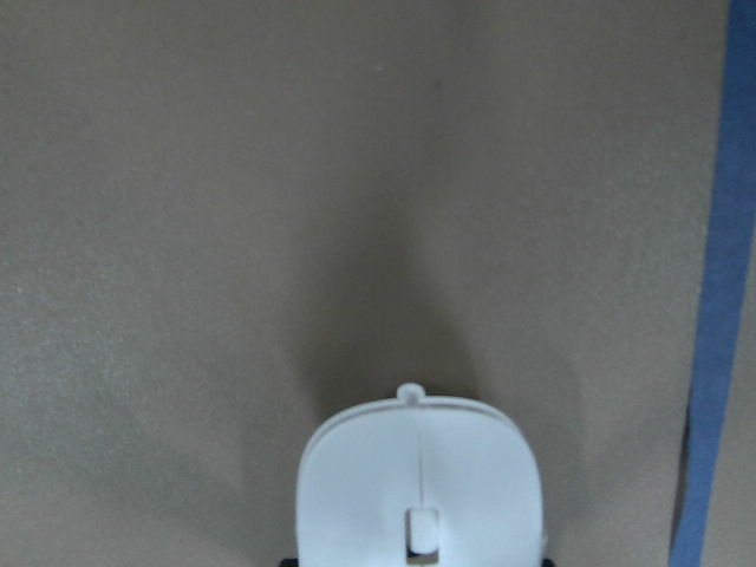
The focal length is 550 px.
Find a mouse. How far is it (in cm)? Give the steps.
Pixel: (414, 478)
Edges: (298, 474), (539, 474)
Size in pixels = 539 - 298 = 241 px
Real size ≈ 5.4 cm
Distance = focal length * real size / size in pixels = 550 * 5.4 / 241 = 12.3 cm
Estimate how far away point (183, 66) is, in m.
0.095
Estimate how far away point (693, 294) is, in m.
0.122
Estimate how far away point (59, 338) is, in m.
0.120
